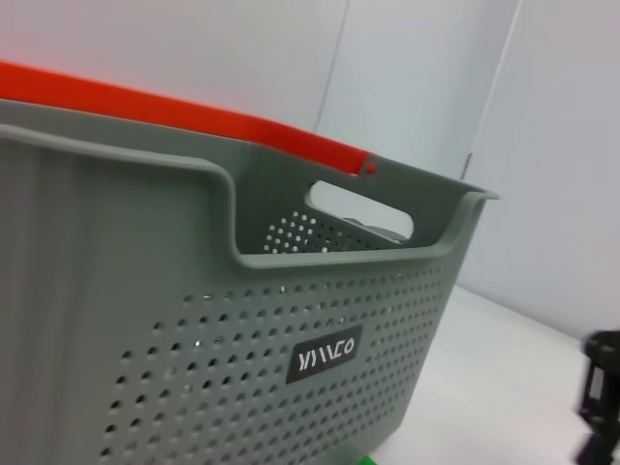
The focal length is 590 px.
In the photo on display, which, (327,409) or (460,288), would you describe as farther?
(460,288)

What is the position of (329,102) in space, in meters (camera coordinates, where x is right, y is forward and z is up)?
(0.028, 0.633, 0.144)

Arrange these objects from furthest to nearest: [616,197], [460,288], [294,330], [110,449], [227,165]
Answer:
[460,288] → [616,197] → [227,165] → [294,330] → [110,449]

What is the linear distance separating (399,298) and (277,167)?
238mm

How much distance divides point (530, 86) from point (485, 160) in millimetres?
121

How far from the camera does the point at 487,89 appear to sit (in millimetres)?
893

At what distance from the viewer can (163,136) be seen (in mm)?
483

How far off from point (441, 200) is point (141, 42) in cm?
25.8

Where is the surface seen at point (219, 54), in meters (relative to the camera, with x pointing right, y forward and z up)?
(-0.072, 0.508, 0.156)

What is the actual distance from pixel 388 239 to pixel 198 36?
22.9 cm

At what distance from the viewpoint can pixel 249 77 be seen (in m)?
0.541

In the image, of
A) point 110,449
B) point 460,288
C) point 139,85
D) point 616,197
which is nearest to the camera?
point 110,449

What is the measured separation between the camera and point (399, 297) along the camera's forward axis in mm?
347

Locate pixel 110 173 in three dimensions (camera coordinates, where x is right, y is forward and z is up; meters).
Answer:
(-0.059, 0.181, 0.019)

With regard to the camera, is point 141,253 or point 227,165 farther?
point 227,165

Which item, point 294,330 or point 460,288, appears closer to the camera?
point 294,330

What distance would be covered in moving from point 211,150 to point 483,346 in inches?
15.65

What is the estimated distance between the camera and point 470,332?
0.731 meters

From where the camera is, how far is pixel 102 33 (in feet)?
1.409

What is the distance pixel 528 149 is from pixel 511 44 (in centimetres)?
16.0

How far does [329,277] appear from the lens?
11.11 inches

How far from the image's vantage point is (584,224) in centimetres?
83.6

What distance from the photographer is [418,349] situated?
1.333 ft
